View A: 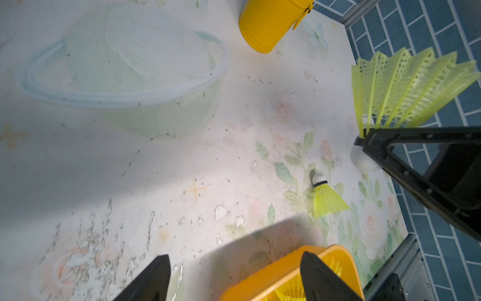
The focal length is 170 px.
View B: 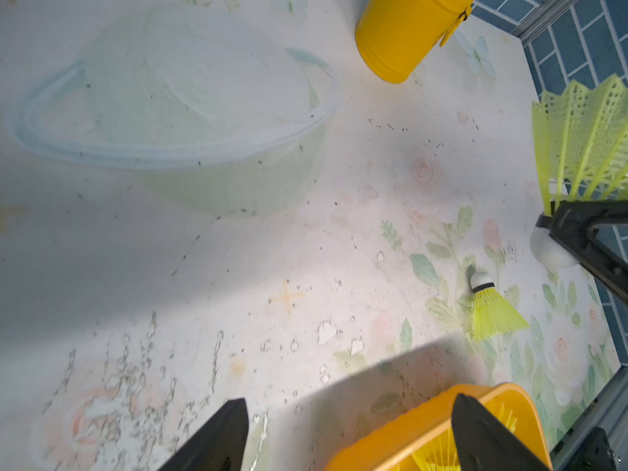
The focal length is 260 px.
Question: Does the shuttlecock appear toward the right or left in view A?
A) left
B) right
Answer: B)

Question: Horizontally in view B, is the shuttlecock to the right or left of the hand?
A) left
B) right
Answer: B)

